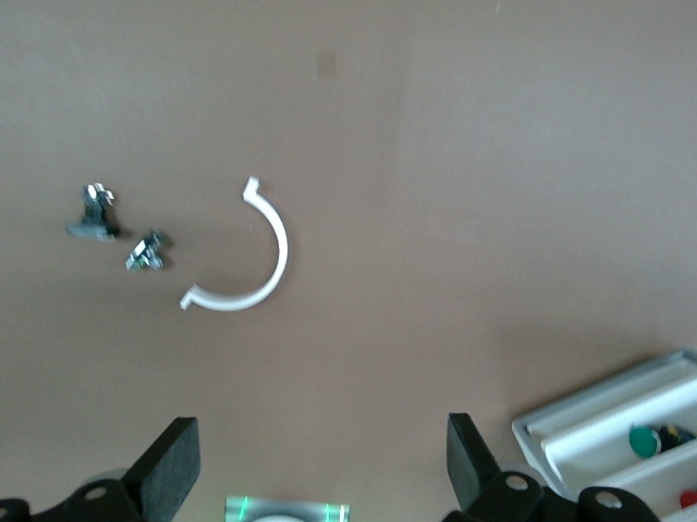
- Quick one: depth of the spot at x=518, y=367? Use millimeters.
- 614 millimeters
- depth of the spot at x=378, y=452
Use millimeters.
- 642 millimeters
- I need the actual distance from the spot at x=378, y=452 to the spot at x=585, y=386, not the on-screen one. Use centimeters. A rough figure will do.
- 33 centimeters
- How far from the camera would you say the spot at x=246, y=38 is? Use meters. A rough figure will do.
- 0.50 meters
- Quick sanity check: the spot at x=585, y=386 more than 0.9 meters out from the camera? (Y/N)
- N
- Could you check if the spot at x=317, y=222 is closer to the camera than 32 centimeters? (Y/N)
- N
